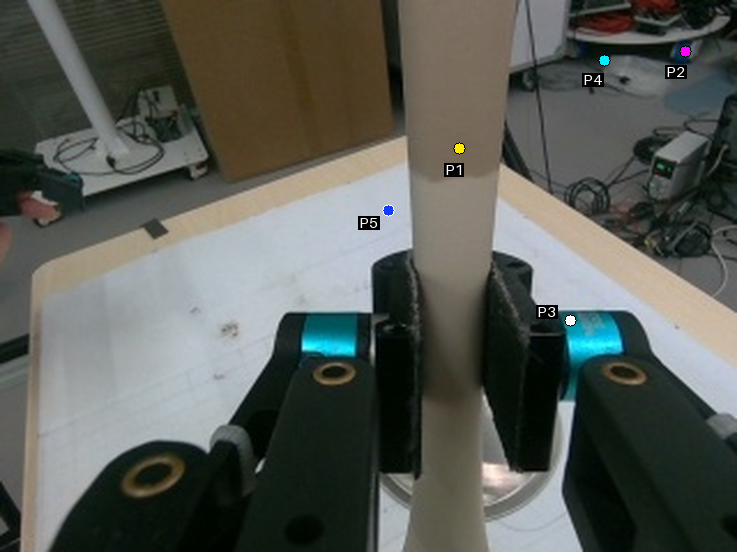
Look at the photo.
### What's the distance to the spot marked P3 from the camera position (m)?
0.08 meters.

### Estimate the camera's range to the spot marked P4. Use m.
2.59 meters.

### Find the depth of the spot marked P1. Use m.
0.08 meters.

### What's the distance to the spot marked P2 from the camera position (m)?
2.40 meters.

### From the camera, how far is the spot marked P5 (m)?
0.60 meters.

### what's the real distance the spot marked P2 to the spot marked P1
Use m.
3.02 meters.

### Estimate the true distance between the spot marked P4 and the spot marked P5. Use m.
2.58 meters.

